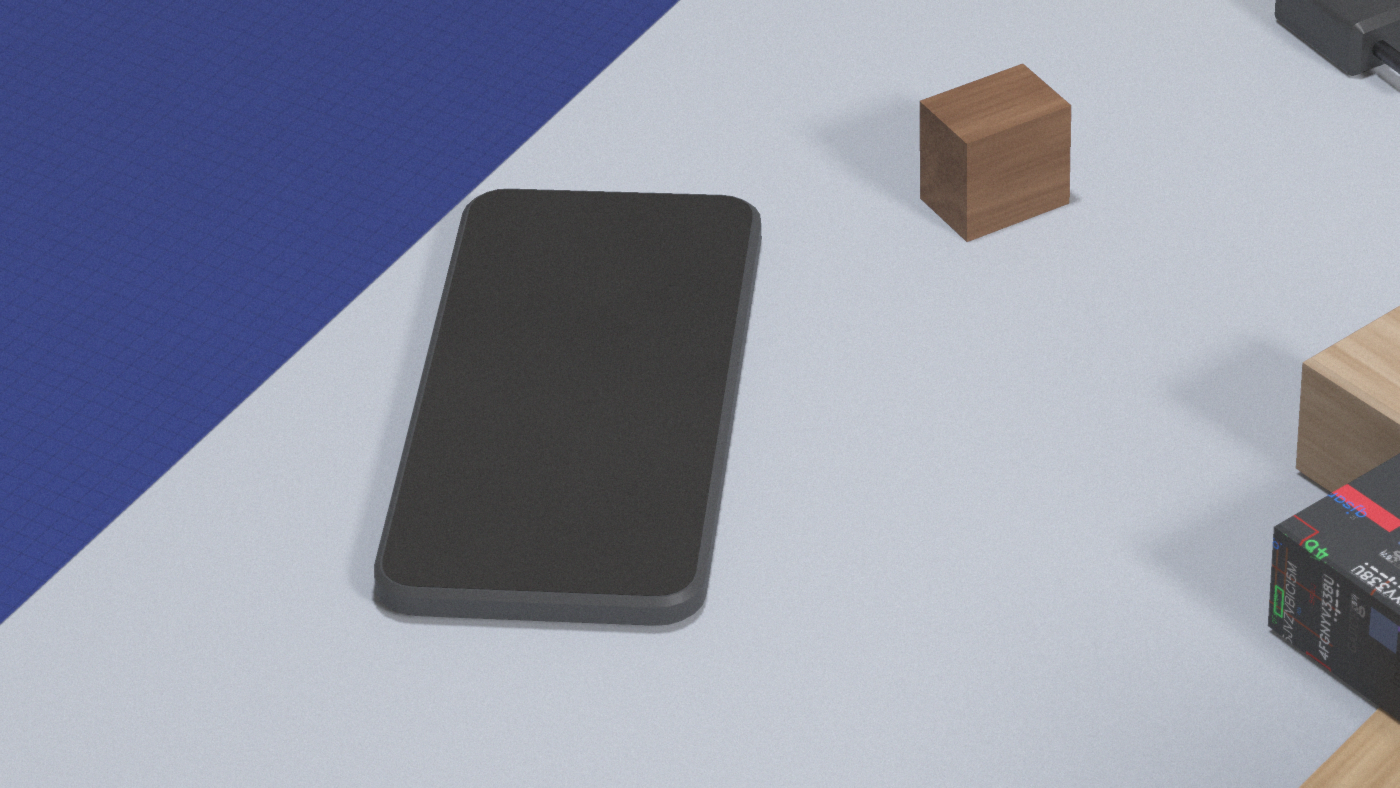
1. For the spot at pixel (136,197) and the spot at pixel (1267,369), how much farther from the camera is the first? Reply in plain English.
The spot at pixel (136,197) is 1.50 meters farther back.
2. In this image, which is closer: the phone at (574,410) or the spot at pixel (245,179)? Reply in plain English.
The phone at (574,410) is closer to the camera.
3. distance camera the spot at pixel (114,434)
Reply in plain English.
Depth: 2.29 meters.
